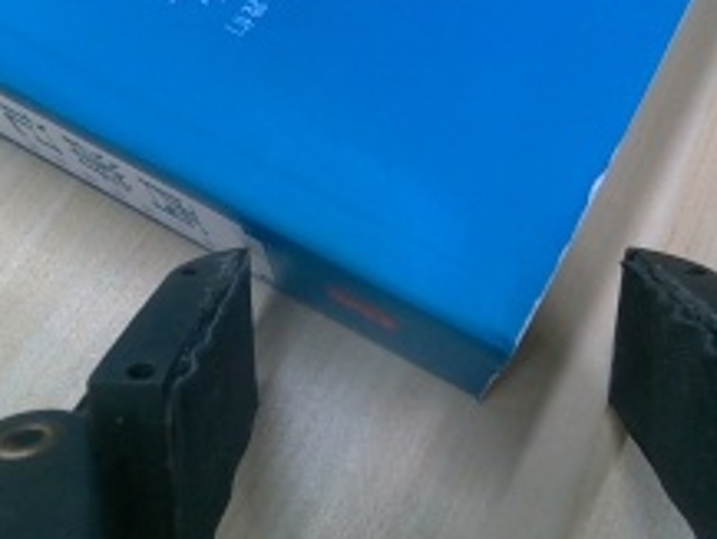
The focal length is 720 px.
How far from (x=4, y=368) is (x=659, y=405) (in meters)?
0.094

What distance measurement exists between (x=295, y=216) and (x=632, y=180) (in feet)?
0.230

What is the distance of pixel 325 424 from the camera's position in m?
0.109

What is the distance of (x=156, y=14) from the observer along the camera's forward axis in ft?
0.342

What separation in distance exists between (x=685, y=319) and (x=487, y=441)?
4.0 cm

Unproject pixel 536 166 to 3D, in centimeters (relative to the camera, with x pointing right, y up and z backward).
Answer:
(2.4, 1.4, -9.6)

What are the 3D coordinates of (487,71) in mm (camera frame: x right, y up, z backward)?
(18, 28, -102)

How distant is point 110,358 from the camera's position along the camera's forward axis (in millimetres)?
69

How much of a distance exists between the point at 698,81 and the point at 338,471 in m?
0.104

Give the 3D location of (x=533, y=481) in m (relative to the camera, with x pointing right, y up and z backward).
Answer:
(0.026, -0.031, -0.106)

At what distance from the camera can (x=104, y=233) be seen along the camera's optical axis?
12.2 centimetres

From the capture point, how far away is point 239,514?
0.103 m

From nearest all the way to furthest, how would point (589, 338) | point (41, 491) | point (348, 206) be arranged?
point (41, 491) → point (348, 206) → point (589, 338)

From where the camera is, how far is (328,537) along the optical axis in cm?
10.2

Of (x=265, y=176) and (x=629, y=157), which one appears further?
(x=629, y=157)

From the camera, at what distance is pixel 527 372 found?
114 millimetres

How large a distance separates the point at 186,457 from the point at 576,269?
77 mm

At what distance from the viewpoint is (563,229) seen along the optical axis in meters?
0.088

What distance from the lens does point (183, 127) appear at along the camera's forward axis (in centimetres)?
9.8

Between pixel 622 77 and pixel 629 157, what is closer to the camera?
pixel 622 77

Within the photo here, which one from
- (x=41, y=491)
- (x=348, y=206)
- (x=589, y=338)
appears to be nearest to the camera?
(x=41, y=491)

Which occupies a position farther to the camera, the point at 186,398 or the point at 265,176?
the point at 265,176

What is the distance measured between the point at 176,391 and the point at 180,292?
0.018m
